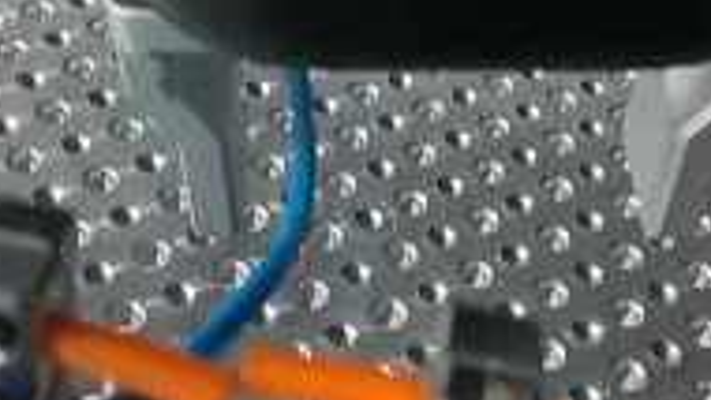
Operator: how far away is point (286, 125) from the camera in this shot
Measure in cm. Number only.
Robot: 32.1
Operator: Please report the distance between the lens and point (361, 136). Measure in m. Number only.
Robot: 0.324
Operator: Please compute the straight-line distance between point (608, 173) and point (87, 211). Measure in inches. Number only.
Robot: 5.8
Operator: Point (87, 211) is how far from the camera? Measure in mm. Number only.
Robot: 285
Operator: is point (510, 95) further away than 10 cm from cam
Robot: yes
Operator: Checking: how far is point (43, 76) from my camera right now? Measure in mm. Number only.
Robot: 317
